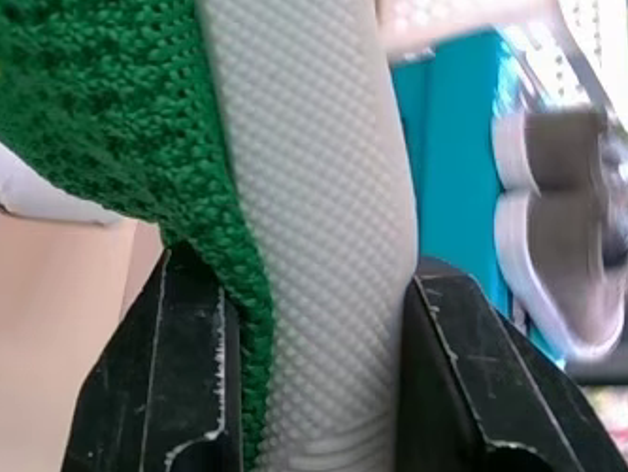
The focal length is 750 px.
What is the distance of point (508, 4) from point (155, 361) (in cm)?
37.1

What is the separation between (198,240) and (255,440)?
0.024 meters

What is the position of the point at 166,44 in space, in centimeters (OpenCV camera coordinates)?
(-1.4, -1.8, 7.1)

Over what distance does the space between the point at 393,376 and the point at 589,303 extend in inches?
11.17

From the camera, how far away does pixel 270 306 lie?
0.255 ft

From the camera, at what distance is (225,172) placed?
0.074 m

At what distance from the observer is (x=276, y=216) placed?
75mm

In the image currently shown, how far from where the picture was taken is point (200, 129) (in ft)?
0.239

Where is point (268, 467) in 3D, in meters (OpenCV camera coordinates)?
(-0.005, 0.026, 0.084)

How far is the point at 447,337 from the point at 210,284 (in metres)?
0.024

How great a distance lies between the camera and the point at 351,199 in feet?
0.252

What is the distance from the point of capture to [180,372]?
0.065 m

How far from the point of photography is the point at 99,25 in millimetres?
69

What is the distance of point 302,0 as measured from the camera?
0.237 ft

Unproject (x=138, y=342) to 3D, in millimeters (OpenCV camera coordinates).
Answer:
(-16, 10, 68)

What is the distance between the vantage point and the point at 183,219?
0.076m

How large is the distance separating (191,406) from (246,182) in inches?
0.92
